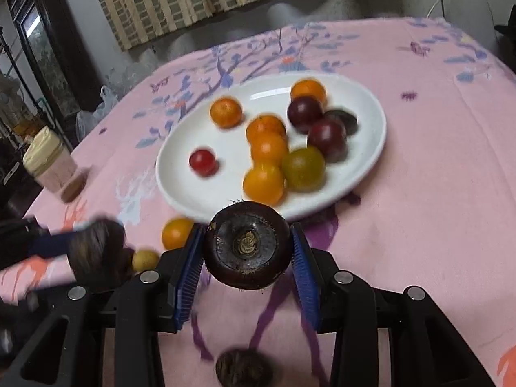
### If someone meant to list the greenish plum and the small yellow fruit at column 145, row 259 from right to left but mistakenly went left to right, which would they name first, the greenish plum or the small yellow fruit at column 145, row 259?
the small yellow fruit

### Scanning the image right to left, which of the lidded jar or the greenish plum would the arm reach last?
the lidded jar

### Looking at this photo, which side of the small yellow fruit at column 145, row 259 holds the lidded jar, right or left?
left

